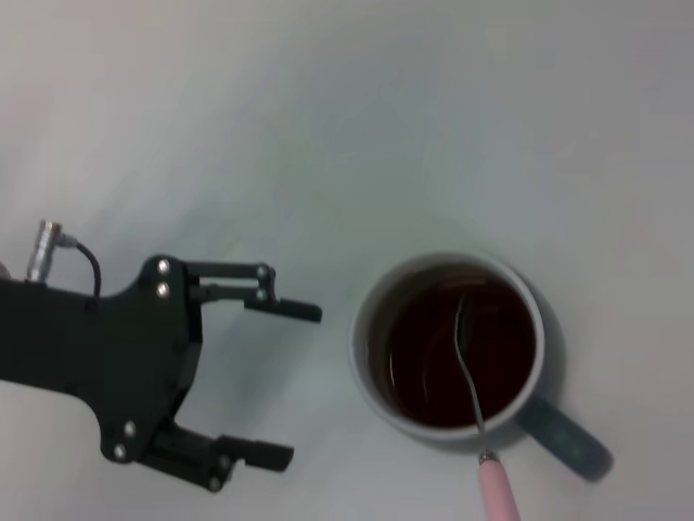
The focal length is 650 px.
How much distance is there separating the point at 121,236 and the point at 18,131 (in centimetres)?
13.2

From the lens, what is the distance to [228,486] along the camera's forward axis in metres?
0.364

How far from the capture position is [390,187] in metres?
0.379

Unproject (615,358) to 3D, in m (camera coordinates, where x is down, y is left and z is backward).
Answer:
(0.047, -0.126, -0.319)

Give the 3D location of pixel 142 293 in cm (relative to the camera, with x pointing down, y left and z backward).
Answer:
(1.3, 8.8, -27.5)

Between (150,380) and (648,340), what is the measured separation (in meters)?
0.229

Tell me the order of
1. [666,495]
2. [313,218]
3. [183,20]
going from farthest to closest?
1. [183,20]
2. [313,218]
3. [666,495]

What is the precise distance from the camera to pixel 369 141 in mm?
392

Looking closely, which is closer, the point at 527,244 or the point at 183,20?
the point at 527,244

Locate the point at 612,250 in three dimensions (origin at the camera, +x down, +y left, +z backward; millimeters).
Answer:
(-6, -130, -332)

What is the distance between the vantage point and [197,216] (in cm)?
41.6

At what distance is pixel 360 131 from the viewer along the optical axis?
39.5 cm

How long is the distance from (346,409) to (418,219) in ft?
0.367

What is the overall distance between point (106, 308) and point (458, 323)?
0.552ft

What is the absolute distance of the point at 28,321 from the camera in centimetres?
27.9

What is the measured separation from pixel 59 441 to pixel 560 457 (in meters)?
0.294

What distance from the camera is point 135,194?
43.6cm

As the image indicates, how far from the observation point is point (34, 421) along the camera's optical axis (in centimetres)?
41.4

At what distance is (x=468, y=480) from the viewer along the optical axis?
326 millimetres

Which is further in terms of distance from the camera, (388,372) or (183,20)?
(183,20)

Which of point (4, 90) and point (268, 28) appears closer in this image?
point (268, 28)

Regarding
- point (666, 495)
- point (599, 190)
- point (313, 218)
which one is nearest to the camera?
point (666, 495)

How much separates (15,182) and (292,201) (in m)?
0.216
